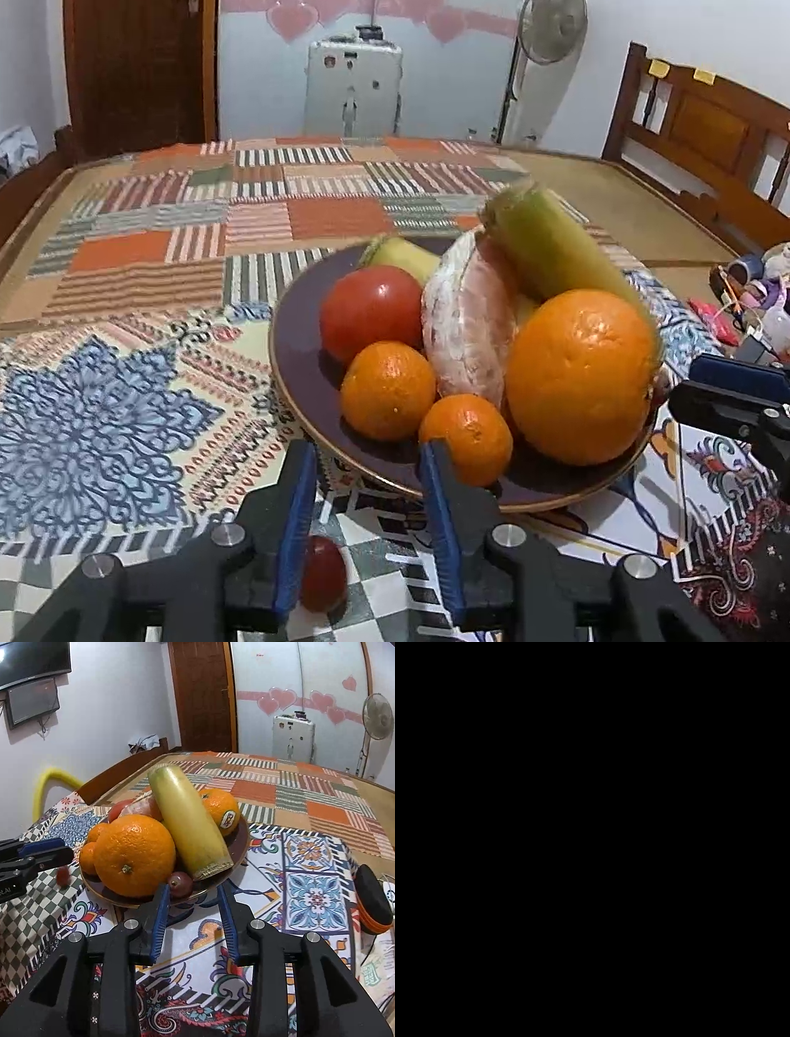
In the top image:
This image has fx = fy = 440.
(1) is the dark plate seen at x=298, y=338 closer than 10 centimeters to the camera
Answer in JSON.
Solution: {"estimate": false}
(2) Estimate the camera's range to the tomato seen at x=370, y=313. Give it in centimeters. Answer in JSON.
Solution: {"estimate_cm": 17.7}
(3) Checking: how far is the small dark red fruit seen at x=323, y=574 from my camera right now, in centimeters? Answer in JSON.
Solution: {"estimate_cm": 11.7}
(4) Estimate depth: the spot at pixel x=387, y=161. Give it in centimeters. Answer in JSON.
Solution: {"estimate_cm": 105.0}
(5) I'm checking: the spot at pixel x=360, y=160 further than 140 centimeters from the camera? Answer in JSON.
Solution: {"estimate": false}
